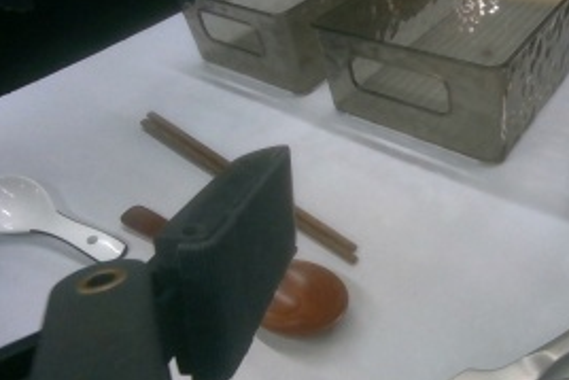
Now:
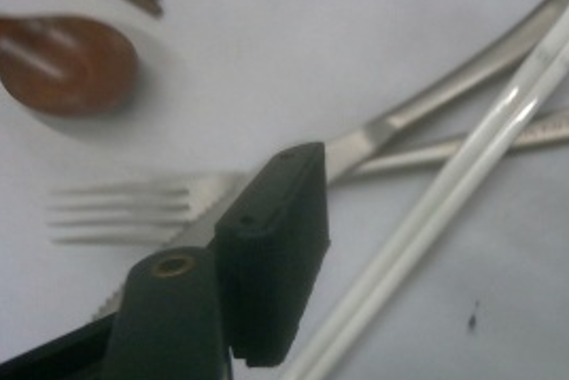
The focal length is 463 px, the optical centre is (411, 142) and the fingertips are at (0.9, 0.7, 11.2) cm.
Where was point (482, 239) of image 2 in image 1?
out of view
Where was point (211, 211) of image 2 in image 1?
out of view
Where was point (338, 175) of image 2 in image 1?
out of view
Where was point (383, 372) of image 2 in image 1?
out of view
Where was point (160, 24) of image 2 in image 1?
[355, 269]
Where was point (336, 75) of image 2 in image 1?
[494, 314]
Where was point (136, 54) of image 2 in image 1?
[347, 291]
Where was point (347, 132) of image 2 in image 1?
[509, 363]
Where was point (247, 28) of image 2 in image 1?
[421, 274]
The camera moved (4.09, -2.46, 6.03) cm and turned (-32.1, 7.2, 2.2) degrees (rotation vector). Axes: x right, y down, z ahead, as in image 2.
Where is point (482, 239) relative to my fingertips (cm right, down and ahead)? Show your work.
In image 1: out of view, so can't triangulate
Depth by eye ≈ 16.2 cm
Right of the camera = (x - centre x) · depth / focal length = (482 - 411) · 16.2 / 463 = 2.5 cm
Down from the camera = (y - centre y) · depth / focal length = (239 - 142) · 16.2 / 463 = 3.4 cm
From the fingertips = (right, down, depth) - fingertips = (2.5, 3.4, 16.2) - (0.9, 0.7, 11.2) = (1.6, 2.7, 5.0) cm
Between the fingers? no
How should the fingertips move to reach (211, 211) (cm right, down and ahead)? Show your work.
In image 1: out of view, so can't triangulate
Depth by eye ≈ 16.0 cm
Right of the camera = (x - centre x) · depth / focal length = (211 - 411) · 16.0 / 463 = -6.9 cm
Down from the camera = (y - centre y) · depth / focal length = (211 - 142) · 16.0 / 463 = 2.4 cm
From the fingertips = (right, down, depth) - fingertips = (-6.9, 2.4, 16.0) - (0.9, 0.7, 11.2) = (-7.8, 1.7, 4.8) cm
Between the fingers? no
